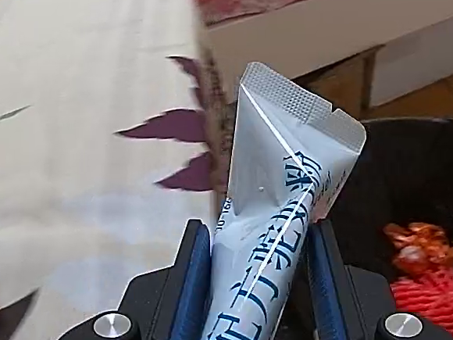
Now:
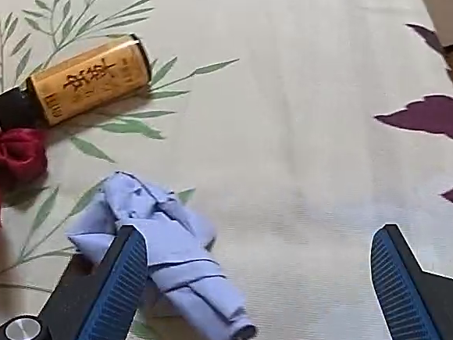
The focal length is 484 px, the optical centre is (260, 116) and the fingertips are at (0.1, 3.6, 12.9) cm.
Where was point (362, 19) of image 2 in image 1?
[134, 59]
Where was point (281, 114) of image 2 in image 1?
[52, 140]
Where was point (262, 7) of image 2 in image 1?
[60, 61]
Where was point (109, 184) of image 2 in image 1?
out of view
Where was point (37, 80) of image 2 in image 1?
out of view
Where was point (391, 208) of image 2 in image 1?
[113, 196]
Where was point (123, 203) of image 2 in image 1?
out of view
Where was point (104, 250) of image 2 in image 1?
out of view
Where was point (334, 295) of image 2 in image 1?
[65, 257]
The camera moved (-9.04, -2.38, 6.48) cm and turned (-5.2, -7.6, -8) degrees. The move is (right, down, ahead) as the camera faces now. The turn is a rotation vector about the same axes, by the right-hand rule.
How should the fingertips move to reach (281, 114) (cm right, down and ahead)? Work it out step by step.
In image 1: (52, 140)
Lens distortion: too large to triangulate
Depth ≈ 20.1 cm
Right of the camera = (x − centre x) × depth / focal length = (281 − 260) × 20.1 / 484 = 0.9 cm
Down from the camera = (y − centre y) × depth / focal length = (114 − 116) × 20.1 / 484 = -0.1 cm
Offset = (right, down, depth) − fingertips = (0.9, -0.1, 20.1) − (0.1, 3.6, 12.9) = (0.8, -3.7, 7.2) cm
If I closed now, would that point be between the fingertips? no
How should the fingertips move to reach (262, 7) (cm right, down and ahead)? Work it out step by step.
In image 1: (60, 61)
Lens distortion: too large to triangulate
Depth ≈ 26.0 cm
Right of the camera = (x − centre x) × depth / focal length = (262 − 260) × 26.0 / 484 = 0.1 cm
Down from the camera = (y − centre y) × depth / focal length = (7 − 116) × 26.0 / 484 = -5.9 cm
Offset = (right, down, depth) − fingertips = (0.1, -5.9, 26.0) − (0.1, 3.6, 12.9) = (0.0, -9.5, 13.1) cm
If I closed now, would that point be between the fingertips? no
